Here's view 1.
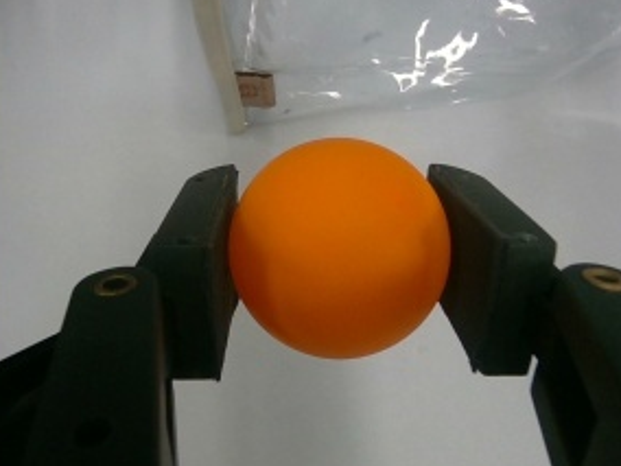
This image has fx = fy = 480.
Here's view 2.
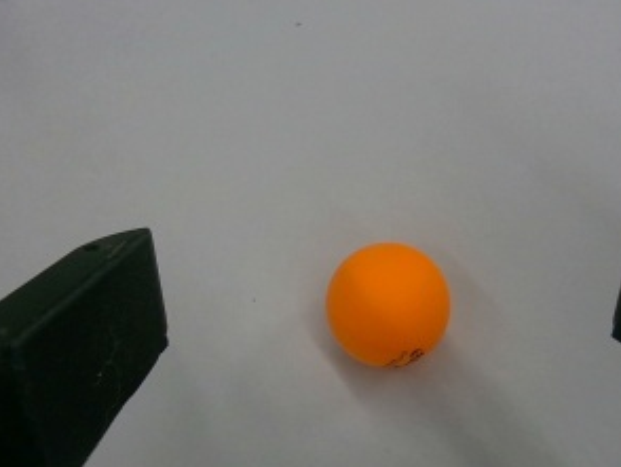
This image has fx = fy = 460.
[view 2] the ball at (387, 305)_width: 4cm
